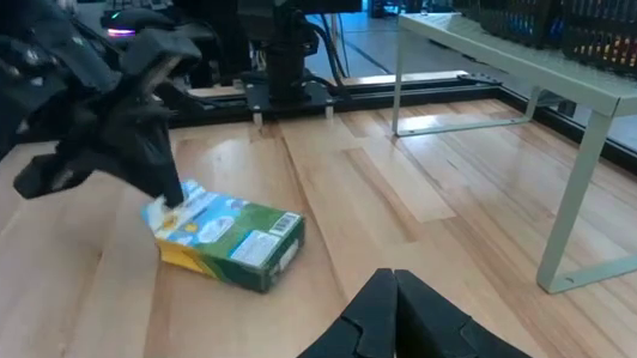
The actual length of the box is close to 5.3 in.
